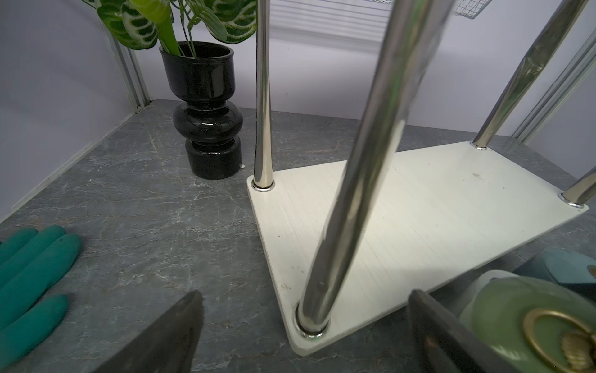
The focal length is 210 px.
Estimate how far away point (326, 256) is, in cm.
10.6
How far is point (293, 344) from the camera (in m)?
0.15
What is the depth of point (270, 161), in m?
0.25
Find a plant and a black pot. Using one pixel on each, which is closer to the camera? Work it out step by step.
Plant: pixel (131, 29), depth ~ 18.3 cm
Black pot: pixel (208, 118), depth ~ 30.9 cm
Comparison: 18.3 < 30.9
Answer: plant
